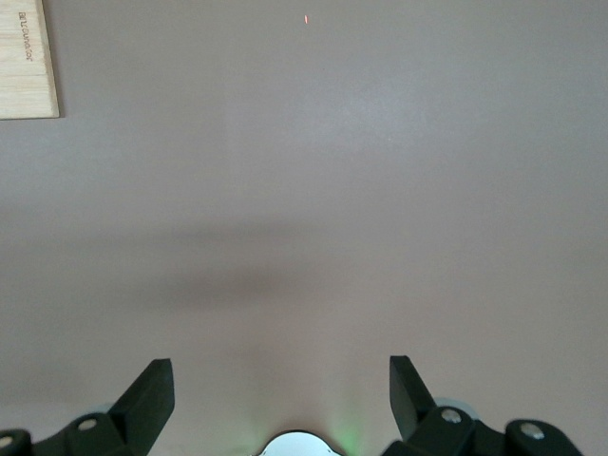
<question>I'd like the distance from the camera to the spot at pixel (337, 408). Answer in a sentence.</question>
<answer>The camera sees the spot at pixel (337, 408) at a depth of 27.5 in.</answer>
<question>please estimate depth for the spot at pixel (255, 309)
Answer in a sentence.</question>
<answer>Judging by eye, the spot at pixel (255, 309) is 26.2 in from the camera.</answer>
<question>Based on this photo, what's the distance between the spot at pixel (255, 309) and the spot at pixel (148, 268)? Answer in a sentence.</question>
<answer>The spot at pixel (255, 309) and the spot at pixel (148, 268) are 8.0 in apart.</answer>
<question>Looking at this photo, what's the depth of the spot at pixel (206, 50)? Answer in a sentence.</question>
<answer>The camera is separated from the spot at pixel (206, 50) by 23.2 in.</answer>
<question>Estimate the camera's range to the spot at pixel (338, 290). Answer in a sentence.</question>
<answer>The distance between the lens and the spot at pixel (338, 290) is 25.8 in.</answer>
<question>What's the z-distance of the spot at pixel (148, 268) from the camera? Answer in a sentence.</question>
<answer>The spot at pixel (148, 268) is at a depth of 25.8 in.</answer>
<question>What's the depth of the spot at pixel (222, 217) in this frame? Answer in a sentence.</question>
<answer>The distance between the lens and the spot at pixel (222, 217) is 25.0 in.</answer>
